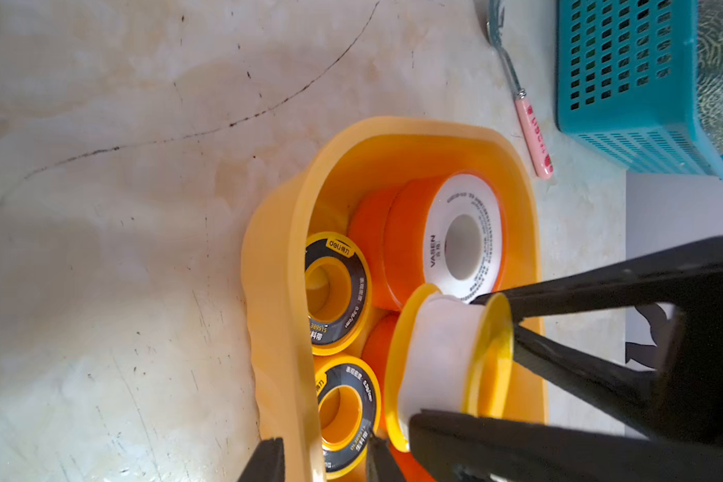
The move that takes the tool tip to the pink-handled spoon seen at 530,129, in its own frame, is 19.2 cm right, 5.1 cm up and 26.7 cm forward.
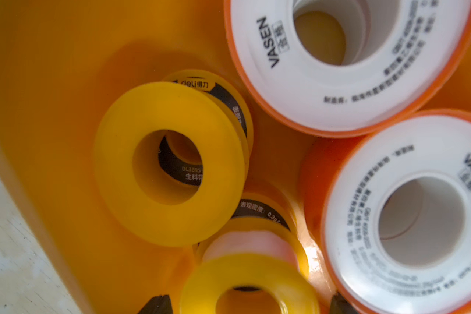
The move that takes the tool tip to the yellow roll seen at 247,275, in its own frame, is 0.1 cm right, 1.9 cm up and 0.0 cm back.
